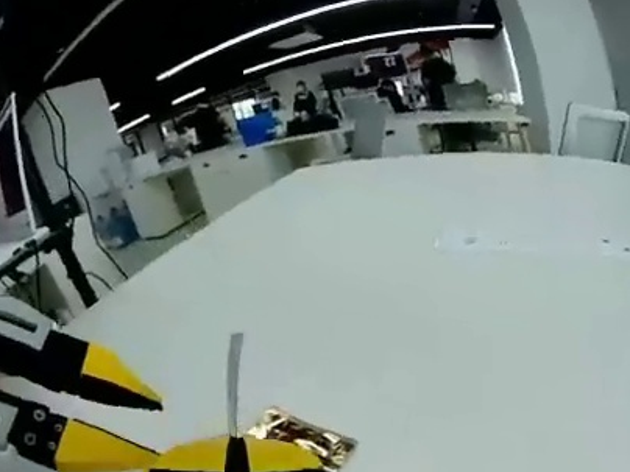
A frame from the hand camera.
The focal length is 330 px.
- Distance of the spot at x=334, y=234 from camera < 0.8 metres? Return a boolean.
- true
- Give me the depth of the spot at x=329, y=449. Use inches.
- The depth is 6.2 inches.
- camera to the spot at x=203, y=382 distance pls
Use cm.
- Estimated at 22.4 centimetres.
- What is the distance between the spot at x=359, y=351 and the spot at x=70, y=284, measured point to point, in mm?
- About 1825 millimetres apart.
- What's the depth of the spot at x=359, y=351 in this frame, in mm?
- 232 millimetres.
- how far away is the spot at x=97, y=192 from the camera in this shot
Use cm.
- The depth is 350.2 centimetres.
